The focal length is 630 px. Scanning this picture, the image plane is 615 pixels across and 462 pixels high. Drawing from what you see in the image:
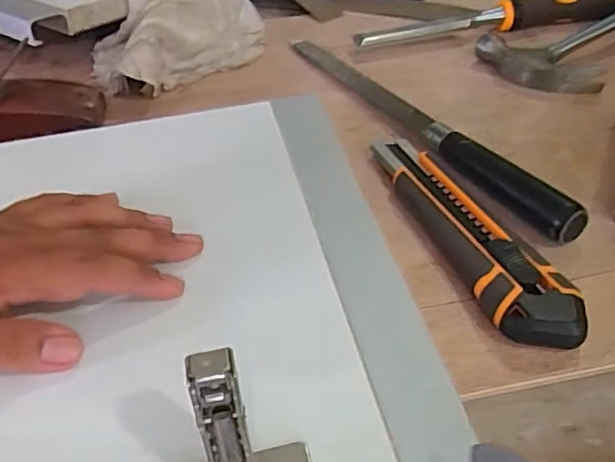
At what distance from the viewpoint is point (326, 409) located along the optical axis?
0.902ft

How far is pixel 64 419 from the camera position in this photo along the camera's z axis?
27.2 centimetres

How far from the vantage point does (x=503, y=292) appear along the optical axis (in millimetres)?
323

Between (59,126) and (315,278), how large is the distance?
0.830 ft

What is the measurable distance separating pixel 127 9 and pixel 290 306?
0.359 m

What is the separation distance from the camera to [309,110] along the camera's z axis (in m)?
0.468

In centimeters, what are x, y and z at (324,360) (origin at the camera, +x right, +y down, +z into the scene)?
(0.8, 6.1, 29.2)

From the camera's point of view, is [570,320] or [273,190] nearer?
[570,320]

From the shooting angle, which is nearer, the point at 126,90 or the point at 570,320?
the point at 570,320

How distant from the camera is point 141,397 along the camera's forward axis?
0.280 m

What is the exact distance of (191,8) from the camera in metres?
0.554

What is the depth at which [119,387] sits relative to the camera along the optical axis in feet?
0.930

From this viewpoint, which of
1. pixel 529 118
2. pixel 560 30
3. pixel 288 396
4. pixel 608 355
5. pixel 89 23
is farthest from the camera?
pixel 560 30

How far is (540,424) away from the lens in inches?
11.62

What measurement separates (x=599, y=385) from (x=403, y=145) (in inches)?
8.01

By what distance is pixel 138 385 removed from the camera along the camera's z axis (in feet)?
0.933

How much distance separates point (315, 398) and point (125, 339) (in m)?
0.099

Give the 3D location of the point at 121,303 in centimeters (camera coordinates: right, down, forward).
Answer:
(-9.6, 3.8, 32.4)

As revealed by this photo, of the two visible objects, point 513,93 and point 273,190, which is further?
point 513,93

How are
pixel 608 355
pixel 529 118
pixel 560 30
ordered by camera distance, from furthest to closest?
pixel 560 30, pixel 529 118, pixel 608 355

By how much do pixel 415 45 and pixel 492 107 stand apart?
121 millimetres

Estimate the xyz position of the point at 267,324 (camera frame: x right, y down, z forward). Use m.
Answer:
(-0.020, 0.047, 0.312)

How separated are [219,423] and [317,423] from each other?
6.6 cm
